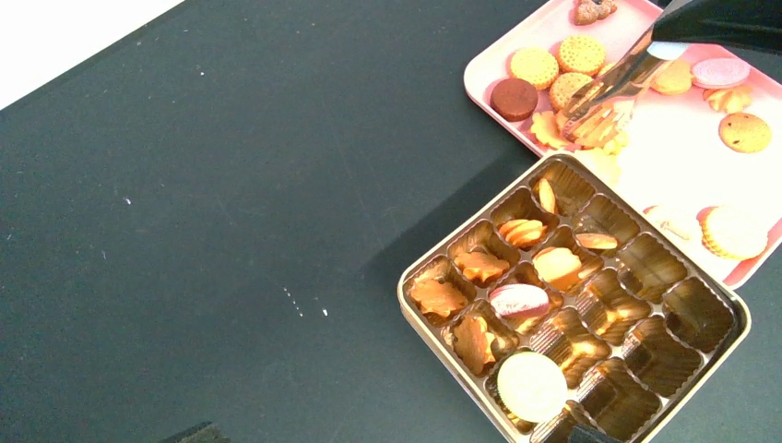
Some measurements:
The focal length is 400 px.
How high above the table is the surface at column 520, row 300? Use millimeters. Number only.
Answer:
43
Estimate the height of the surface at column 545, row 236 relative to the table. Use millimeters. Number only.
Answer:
45
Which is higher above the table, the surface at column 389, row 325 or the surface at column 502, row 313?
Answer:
surface at column 502, row 313
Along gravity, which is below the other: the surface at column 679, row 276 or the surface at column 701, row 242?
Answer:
surface at column 701, row 242
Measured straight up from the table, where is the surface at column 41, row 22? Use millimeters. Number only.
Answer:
43
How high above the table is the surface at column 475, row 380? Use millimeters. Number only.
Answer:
57
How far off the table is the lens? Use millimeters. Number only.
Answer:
340
